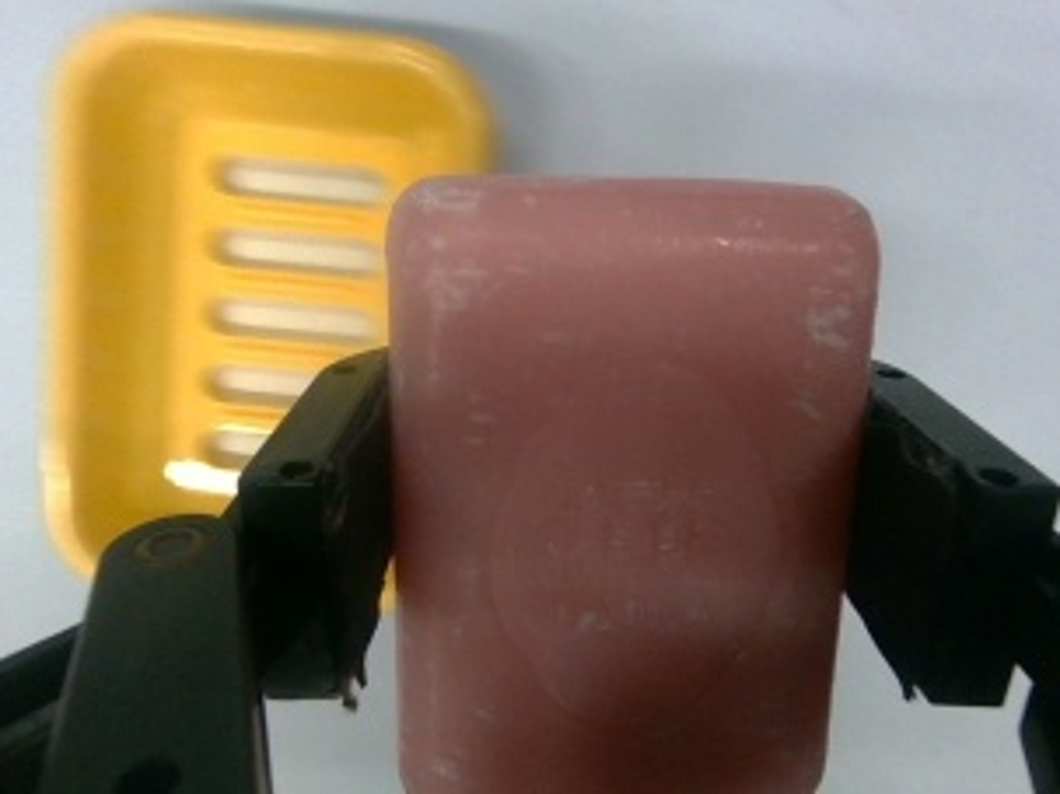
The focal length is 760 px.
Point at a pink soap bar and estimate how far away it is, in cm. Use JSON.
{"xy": [631, 316], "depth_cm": 6.6}
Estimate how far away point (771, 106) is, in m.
0.20
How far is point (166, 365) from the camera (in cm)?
18.7
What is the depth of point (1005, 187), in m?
0.20
